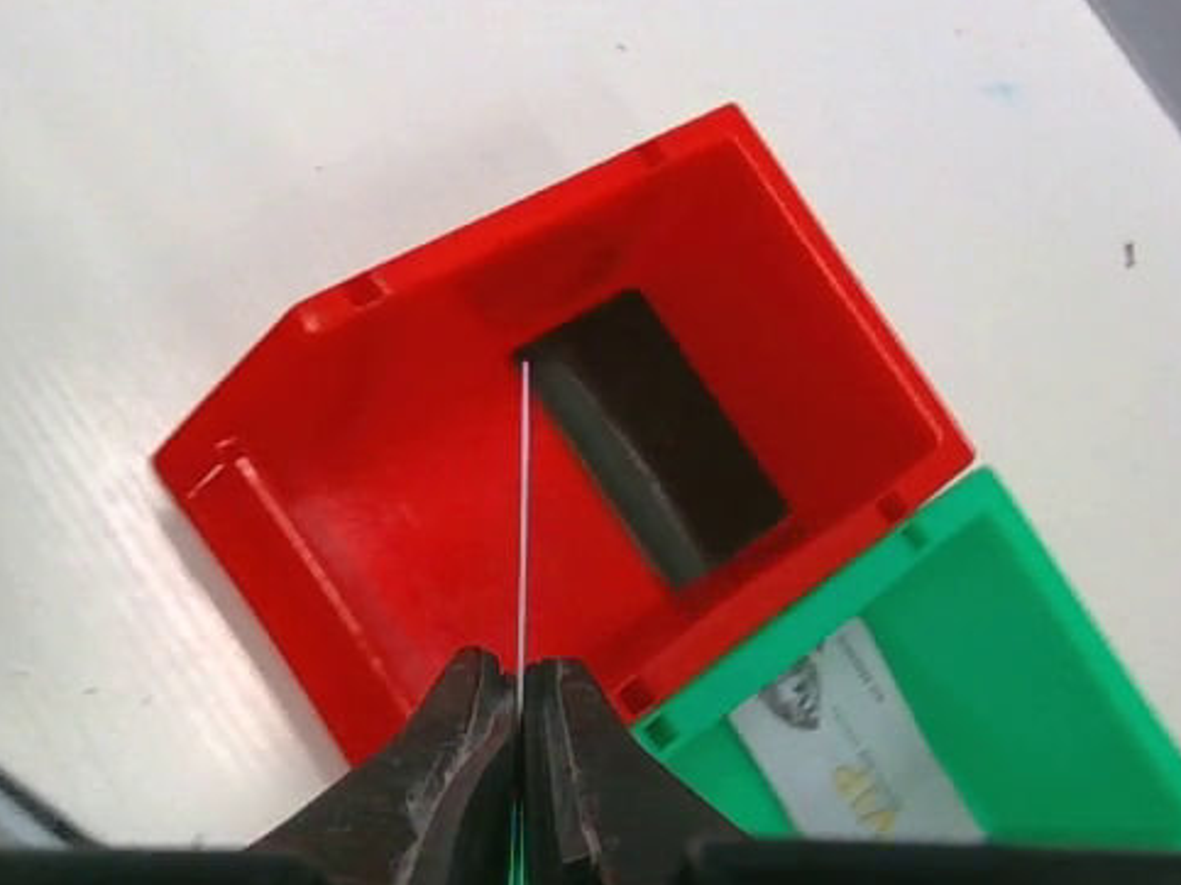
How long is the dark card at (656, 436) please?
Lengthwise, the dark card at (656, 436) comes in at around 3.5 inches.
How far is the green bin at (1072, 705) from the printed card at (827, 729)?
The vector from the green bin at (1072, 705) to the printed card at (827, 729) has a length of 2.7 inches.
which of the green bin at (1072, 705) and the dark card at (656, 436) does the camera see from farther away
Between the green bin at (1072, 705) and the dark card at (656, 436), the greater distance from the camera belongs to the dark card.
